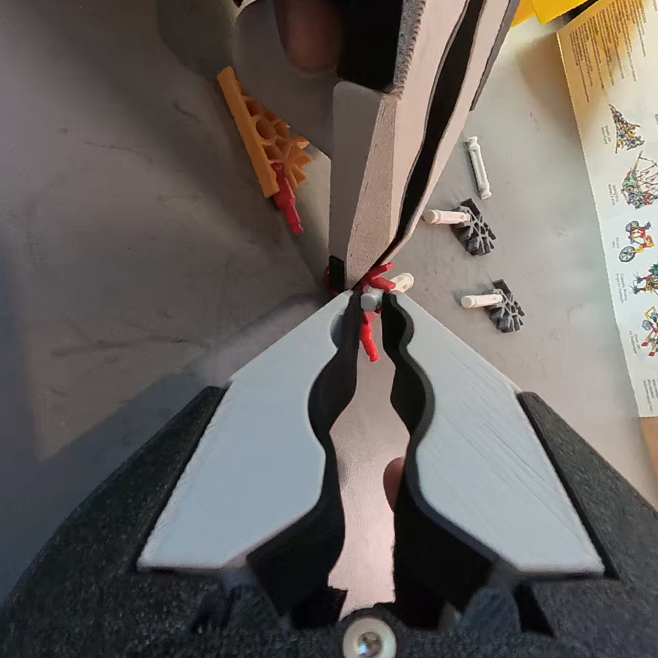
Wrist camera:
Looking through the camera, the spot at x=220, y=187 is about 6in away.
The spot at x=209, y=57 appears at a camera distance of 6in.
The segment joining the spot at x=209, y=57 and the spot at x=413, y=331 has a length of 4in.
The distance from the spot at x=220, y=187 to the spot at x=219, y=435 is 3in.
The camera depth at the spot at x=487, y=355 is 9in.
The image puts the spot at x=413, y=331 at a depth of 4in.
